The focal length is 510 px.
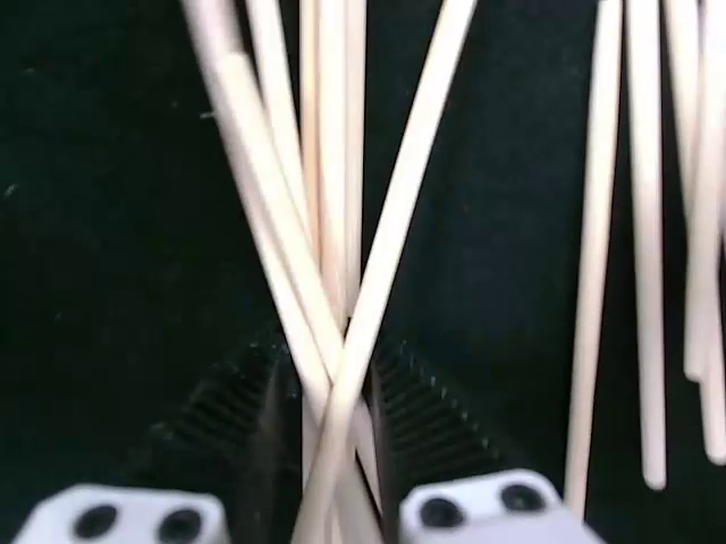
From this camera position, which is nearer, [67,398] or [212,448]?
[212,448]

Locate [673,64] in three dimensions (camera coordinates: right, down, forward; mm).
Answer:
(69, -48, 119)

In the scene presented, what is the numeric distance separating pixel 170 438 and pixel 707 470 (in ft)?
0.503

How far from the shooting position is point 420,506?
0.075 meters

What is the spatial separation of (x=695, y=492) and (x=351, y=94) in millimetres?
154

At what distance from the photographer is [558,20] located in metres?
0.117

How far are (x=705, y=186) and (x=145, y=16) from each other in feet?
0.446

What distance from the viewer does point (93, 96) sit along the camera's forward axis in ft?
0.381

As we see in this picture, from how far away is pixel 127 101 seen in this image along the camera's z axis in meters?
0.117

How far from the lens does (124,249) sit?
12.6cm

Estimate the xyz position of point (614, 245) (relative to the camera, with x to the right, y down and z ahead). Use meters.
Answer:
(0.062, -0.007, 0.132)

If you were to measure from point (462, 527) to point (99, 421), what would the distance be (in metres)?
0.111

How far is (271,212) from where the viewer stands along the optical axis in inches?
4.52

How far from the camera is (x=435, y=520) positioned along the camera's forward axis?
0.076 meters

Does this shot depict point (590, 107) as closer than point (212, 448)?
No

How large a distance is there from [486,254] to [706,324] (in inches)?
2.48

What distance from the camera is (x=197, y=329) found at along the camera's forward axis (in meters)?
0.134

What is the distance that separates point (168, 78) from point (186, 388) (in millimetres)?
79

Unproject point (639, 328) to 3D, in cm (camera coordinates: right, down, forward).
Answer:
(7.2, 1.5, 13.9)

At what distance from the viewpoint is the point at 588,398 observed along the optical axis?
0.143m
